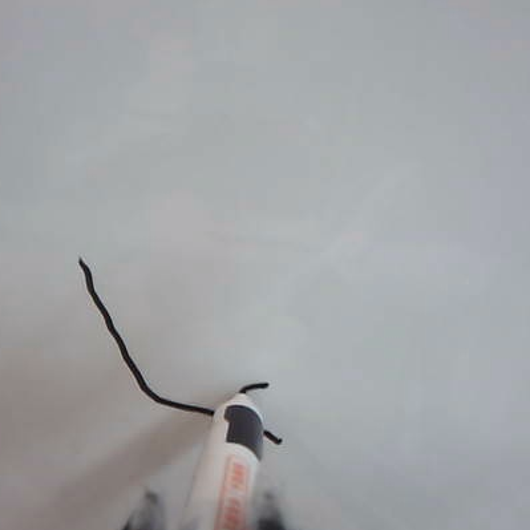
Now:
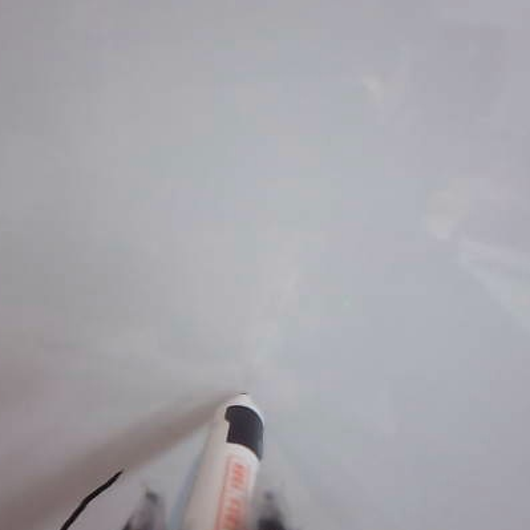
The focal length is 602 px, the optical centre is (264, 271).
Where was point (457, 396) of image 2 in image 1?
out of view
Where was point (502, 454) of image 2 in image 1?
out of view
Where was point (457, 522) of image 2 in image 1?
out of view
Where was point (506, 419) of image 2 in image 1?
out of view
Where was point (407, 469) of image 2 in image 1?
out of view
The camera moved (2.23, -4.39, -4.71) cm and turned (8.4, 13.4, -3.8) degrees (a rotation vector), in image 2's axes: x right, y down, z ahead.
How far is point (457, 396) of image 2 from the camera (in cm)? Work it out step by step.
Same point in image 1: out of view, so can't triangulate
Depth by eye ≈ 19.3 cm
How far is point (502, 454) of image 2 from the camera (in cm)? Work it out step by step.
Same point in image 1: out of view, so can't triangulate
Depth by eye ≈ 19.5 cm
